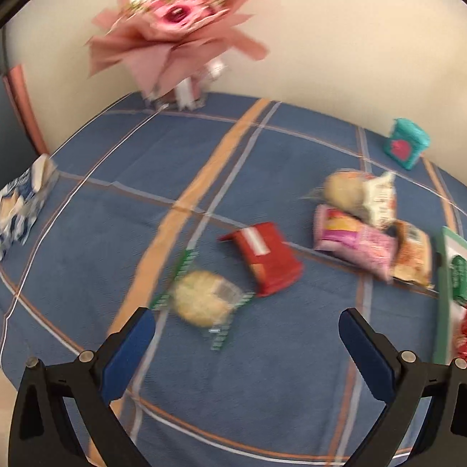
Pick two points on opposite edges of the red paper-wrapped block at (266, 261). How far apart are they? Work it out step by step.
Physical size ≈ 6.9 cm
Endpoints: (244, 228), (284, 287)
Size in the image = √((284 − 244)² + (287 − 228)²) = 71 px
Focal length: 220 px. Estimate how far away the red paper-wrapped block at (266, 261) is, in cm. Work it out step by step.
Depth = focal length × physical size / size in the image = 220 × 6.9 / 71 = 21.4 cm
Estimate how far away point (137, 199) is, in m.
0.26
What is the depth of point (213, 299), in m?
0.18
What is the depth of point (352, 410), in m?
0.15
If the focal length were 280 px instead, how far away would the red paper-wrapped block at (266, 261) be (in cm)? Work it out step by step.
Depth = focal length × physical size / size in the image = 280 × 6.9 / 71 = 27.2 cm
